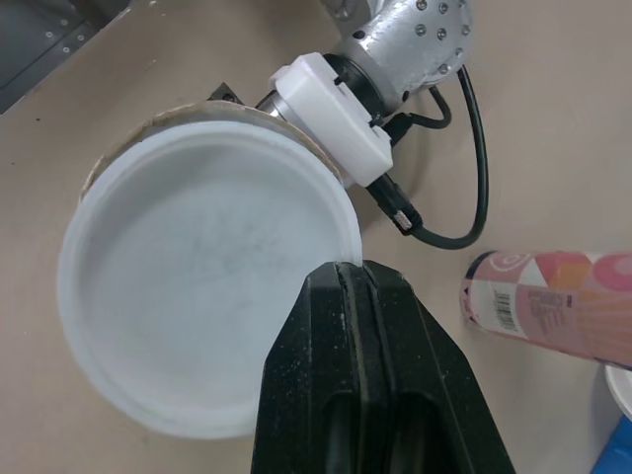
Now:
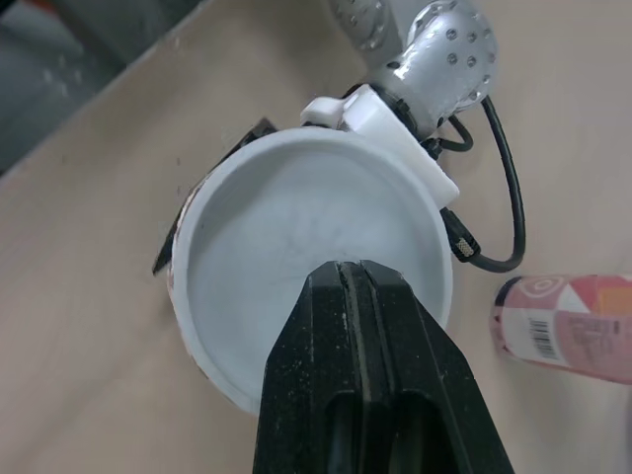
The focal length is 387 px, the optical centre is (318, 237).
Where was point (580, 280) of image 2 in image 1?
[544, 256]
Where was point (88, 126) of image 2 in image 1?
[62, 86]
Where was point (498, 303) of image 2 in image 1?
[468, 276]
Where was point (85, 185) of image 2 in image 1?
[60, 144]
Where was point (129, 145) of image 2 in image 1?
[104, 107]
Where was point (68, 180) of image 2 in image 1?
[43, 139]
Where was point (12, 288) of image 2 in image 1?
out of view
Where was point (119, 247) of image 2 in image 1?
hidden
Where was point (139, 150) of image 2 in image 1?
[114, 112]
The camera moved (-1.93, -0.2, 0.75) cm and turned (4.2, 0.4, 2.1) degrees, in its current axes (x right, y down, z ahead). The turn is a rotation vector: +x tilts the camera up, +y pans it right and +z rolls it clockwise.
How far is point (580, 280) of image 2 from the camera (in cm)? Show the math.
In image 1: (544, 256)
Lens distortion: small
Corrected for the turn = (544, 256) rotated by (-4.2, -0.4, -2.1) degrees = (543, 276)
Shift in x = 543 - 580 = -37 px
Pixels from centre = 543 - 318 = 225 px
Depth = (focal length * move right - pixels from centre * move ahead) / shift = (387 * (-1.93) - 225 * 0.75) / (-37) = (-746.91 - 168.75) / (-37) = -915.66 / (-37) = 24.7 cm
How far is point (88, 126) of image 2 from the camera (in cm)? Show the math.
In image 1: (62, 86)
Lens distortion: small
Corrected for the turn = (62, 86) rotated by (-4.2, -0.4, -2.1) degrees = (60, 126)
Shift in x = 60 - 88 = -28 px
Pixels from centre = 60 - 318 = -258 px
Depth = (focal length * move right - pixels from centre * move ahead) / shift = (387 * (-1.93) - (-258) * 0.75) / (-28) = (-746.91 - (-193.5)) / (-28) = -553.41 / (-28) = 19.8 cm
